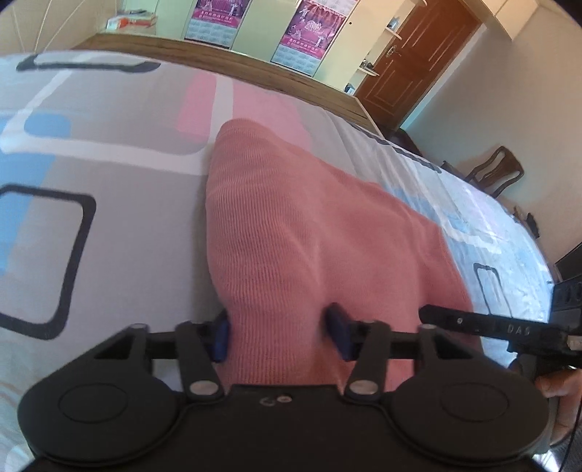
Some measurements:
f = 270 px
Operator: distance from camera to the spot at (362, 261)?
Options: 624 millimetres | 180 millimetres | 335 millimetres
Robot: 180 millimetres
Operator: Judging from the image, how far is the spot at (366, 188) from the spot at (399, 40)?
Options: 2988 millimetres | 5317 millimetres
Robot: 2988 millimetres
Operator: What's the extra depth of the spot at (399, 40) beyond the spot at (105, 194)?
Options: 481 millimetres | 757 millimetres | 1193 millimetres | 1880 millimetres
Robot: 1880 millimetres
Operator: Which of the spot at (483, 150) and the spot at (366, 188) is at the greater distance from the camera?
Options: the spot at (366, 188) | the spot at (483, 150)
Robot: the spot at (483, 150)
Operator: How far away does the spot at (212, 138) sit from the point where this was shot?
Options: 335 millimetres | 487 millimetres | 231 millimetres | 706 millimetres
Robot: 231 millimetres
